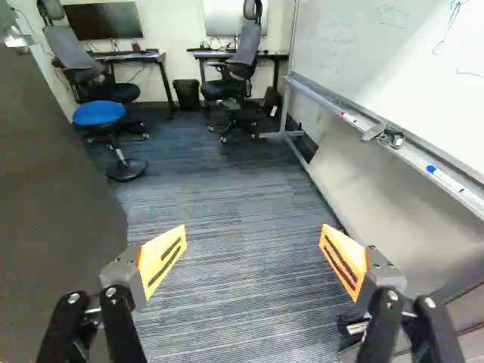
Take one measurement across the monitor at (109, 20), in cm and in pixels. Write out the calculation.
Real size ≈ 81.3 cm
Endpoints: (69, 22), (138, 19)
Size in the image = sqrt((138 - 69)^2 + (22 - 19)^2) = 69 px
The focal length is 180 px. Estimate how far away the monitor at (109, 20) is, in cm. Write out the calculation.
Depth = focal length * real size / size in the image = 180 * 81.3 / 69 = 212.1 cm
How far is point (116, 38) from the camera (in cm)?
227.8
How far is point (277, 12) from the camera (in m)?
2.487
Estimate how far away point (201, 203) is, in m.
1.367
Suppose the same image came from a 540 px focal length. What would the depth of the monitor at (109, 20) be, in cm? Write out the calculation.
Depth = focal length * real size / size in the image = 540 * 81.3 / 69 = 636.3 cm
